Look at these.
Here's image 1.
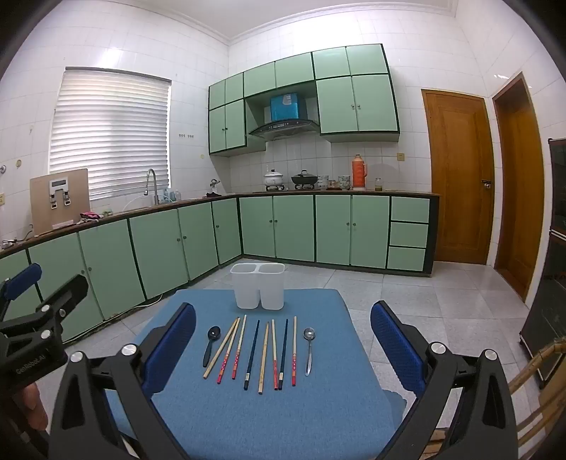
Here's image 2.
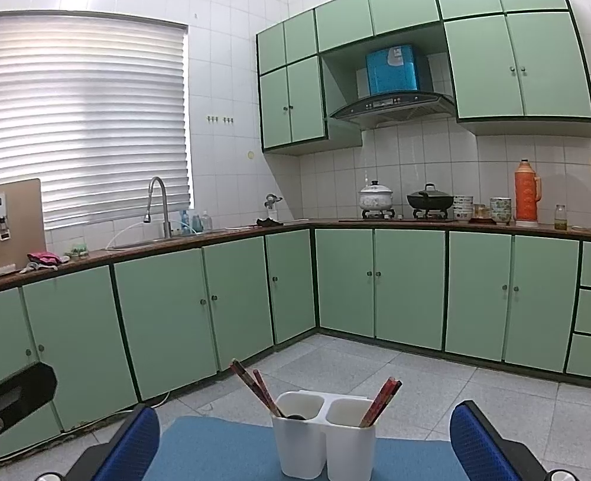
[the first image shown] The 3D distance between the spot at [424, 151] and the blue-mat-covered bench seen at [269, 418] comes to 8.6 ft.
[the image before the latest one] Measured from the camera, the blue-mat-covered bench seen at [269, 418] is 0.9 ft away.
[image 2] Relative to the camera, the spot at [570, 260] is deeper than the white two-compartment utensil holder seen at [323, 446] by 3.0 ft.
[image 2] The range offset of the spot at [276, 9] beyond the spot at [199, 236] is 3.3 ft.
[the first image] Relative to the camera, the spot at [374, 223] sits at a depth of 6.2 ft.
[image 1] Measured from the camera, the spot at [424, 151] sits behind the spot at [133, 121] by 0.9 ft.
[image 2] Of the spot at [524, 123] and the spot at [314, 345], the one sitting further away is the spot at [314, 345].
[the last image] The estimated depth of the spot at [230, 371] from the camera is 6.5 ft.
